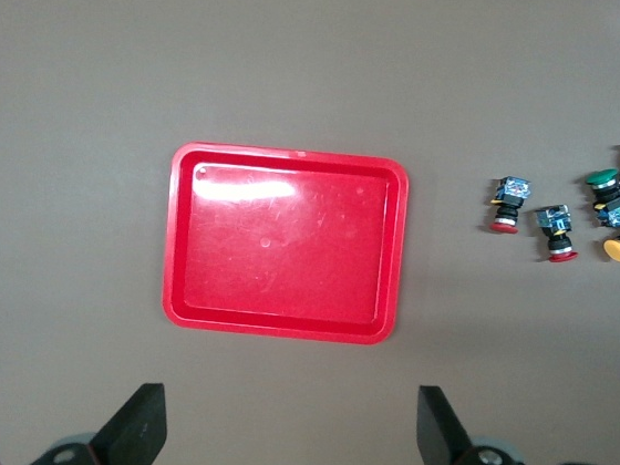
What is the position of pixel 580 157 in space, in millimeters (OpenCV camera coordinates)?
(396, -109, 619)

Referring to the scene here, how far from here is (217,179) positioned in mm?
632

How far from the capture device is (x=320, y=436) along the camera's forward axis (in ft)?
2.101

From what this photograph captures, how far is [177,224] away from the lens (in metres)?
0.616

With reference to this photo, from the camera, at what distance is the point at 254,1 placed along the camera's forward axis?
2.053ft

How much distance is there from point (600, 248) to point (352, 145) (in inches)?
15.70

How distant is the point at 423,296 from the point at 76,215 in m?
0.528

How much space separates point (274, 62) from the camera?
0.627 m

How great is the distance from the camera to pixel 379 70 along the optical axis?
623mm

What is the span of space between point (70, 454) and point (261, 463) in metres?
0.614

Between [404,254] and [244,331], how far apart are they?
0.259m

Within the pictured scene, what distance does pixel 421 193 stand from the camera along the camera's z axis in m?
0.627

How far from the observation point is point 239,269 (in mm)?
635

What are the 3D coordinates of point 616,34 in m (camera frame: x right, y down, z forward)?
(0.438, -0.282, 0.611)

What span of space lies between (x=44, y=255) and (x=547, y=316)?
0.758 m

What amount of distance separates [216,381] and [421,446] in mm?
552

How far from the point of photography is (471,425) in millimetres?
632

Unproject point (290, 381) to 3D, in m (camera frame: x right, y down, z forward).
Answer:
(-0.029, 0.225, 0.639)
